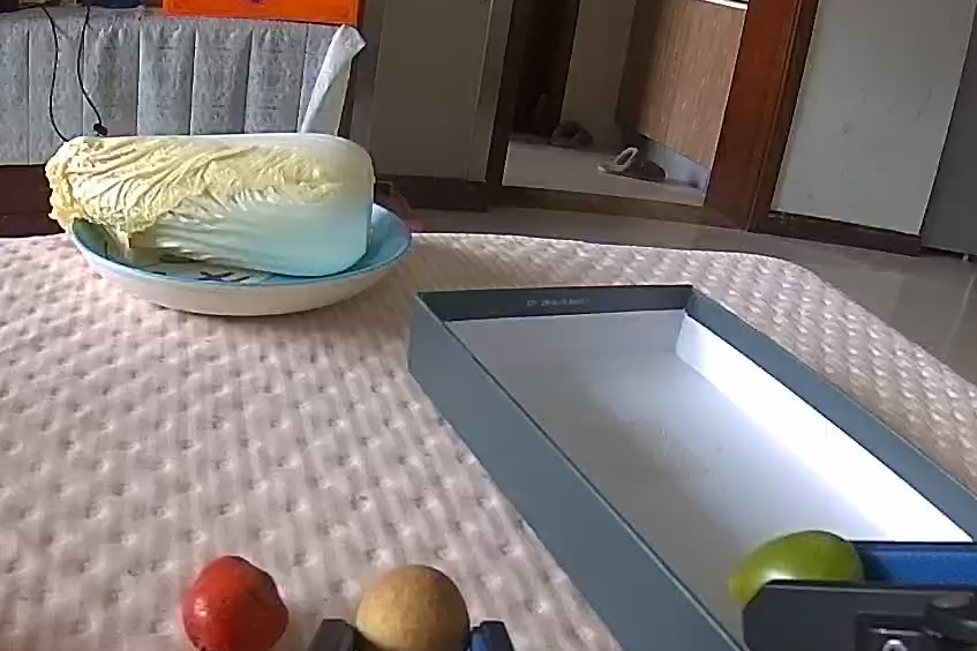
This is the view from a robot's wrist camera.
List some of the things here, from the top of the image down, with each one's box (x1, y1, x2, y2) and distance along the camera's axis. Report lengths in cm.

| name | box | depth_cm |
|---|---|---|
| blue plate | [70, 205, 412, 316] | 42.6 |
| green fruit | [728, 531, 865, 607] | 17.2 |

